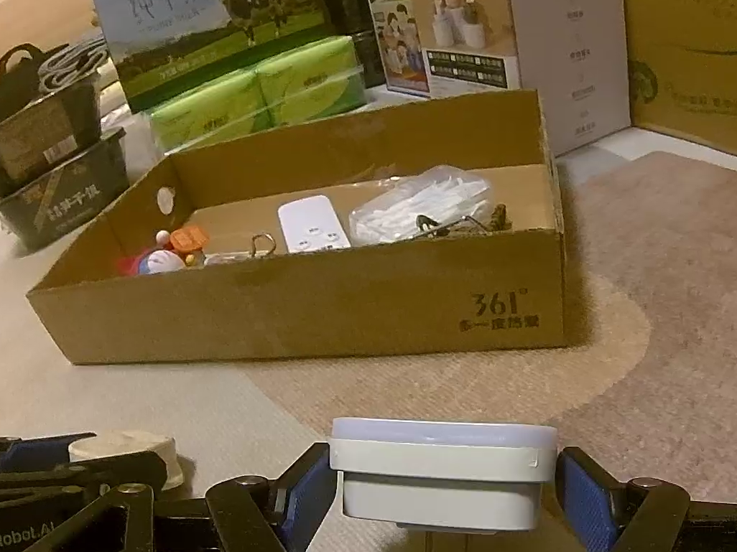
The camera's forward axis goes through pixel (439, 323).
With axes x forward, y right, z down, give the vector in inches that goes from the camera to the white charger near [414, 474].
[4.7, -0.3, 1.3]
